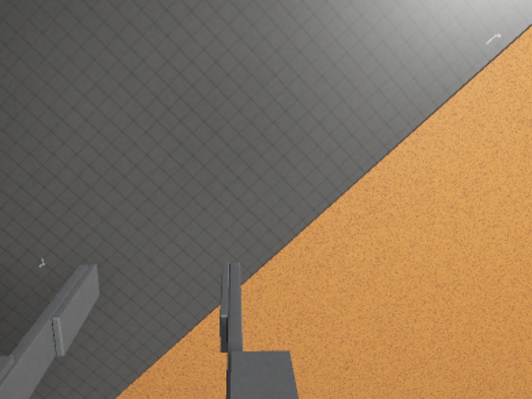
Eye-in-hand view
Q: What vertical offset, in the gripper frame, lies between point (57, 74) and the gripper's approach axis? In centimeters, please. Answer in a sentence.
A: Measured in the wrist cam image, point (57, 74)'s vertical distance from the end effector's aim line is 6.9 cm up.
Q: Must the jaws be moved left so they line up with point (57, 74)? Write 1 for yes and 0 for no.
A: 1
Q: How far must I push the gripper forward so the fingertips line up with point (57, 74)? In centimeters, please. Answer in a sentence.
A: Point (57, 74) lies ahead of the gripper tips, along the gripper axis, by 8.9 cm.
